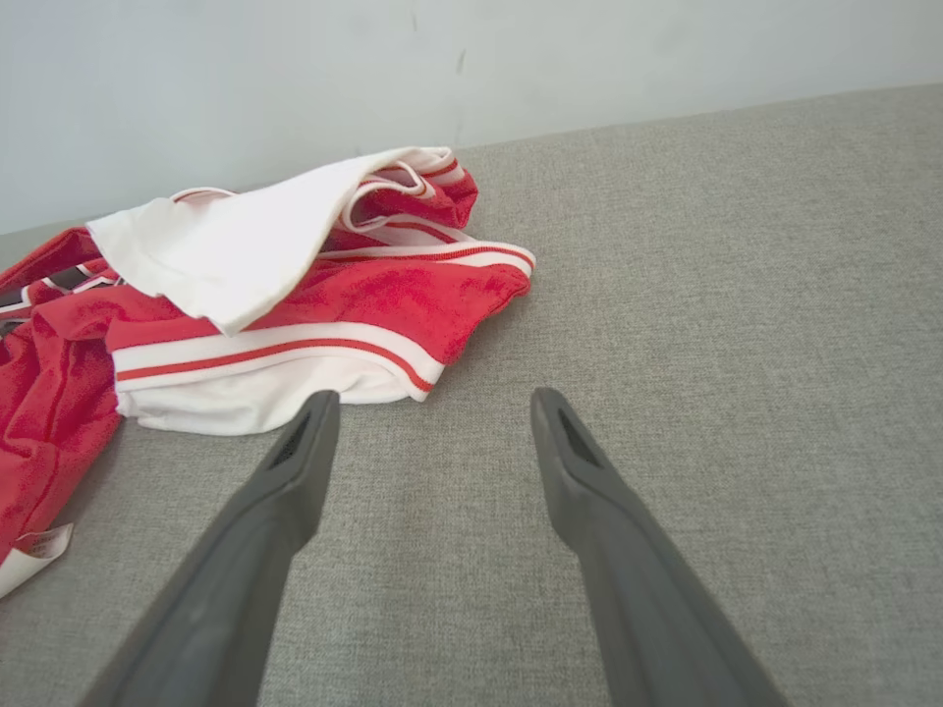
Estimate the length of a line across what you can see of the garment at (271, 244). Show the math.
Real size ≈ 14.3 cm
Opposite edges: (132, 284), (474, 186)
Size in the image = sqrt((474 - 132)^2 + (284 - 186)^2) = 356 px
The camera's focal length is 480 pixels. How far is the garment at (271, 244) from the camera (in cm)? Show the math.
Depth = focal length * real size / size in the image = 480 * 14.3 / 356 = 19.3 cm
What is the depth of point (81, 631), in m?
0.16
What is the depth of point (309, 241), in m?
0.17
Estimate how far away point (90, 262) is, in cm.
22.9
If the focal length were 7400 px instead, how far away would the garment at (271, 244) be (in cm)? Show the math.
Depth = focal length * real size / size in the image = 7400 * 14.3 / 356 = 297.2 cm
